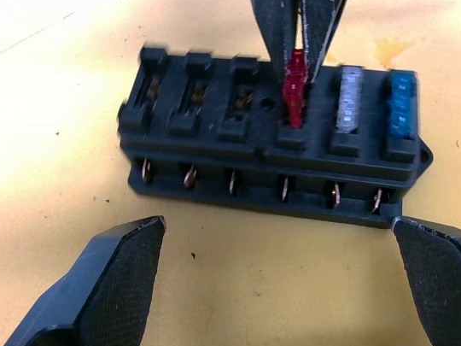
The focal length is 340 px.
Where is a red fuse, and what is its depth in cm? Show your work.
Position in the image: (295, 79)
Edges: (289, 124), (299, 50)
Size in the image = sqrt((299 - 289)^2 + (124 - 50)^2) = 75 px
Physical size: about 2.2 cm
Depth = focal length * physical size / size in the image = 340 * 2.2 / 75 = 10.0 cm
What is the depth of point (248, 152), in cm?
10.3
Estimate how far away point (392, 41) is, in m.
0.16
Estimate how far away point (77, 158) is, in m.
0.14
